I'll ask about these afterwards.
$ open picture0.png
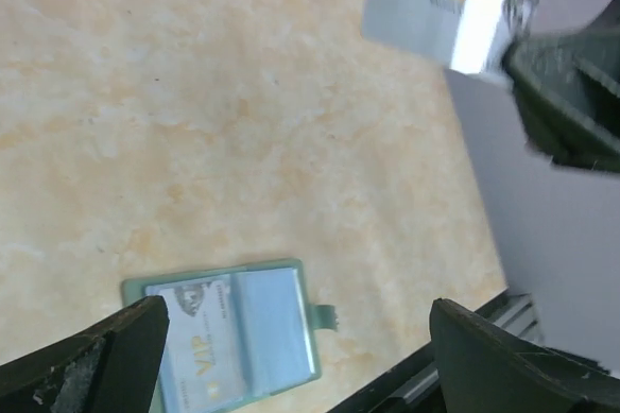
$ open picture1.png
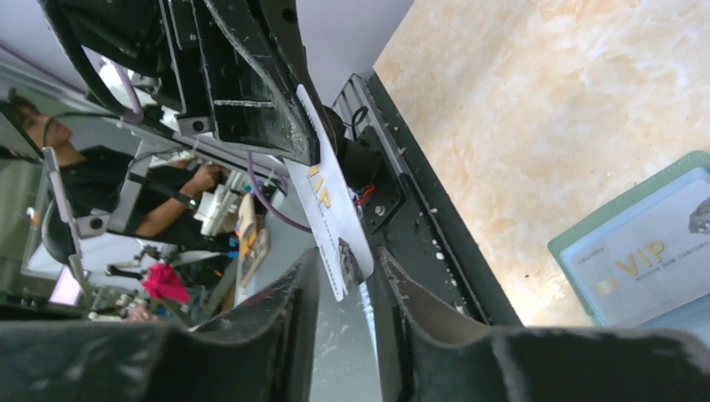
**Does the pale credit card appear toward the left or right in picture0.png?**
Left.

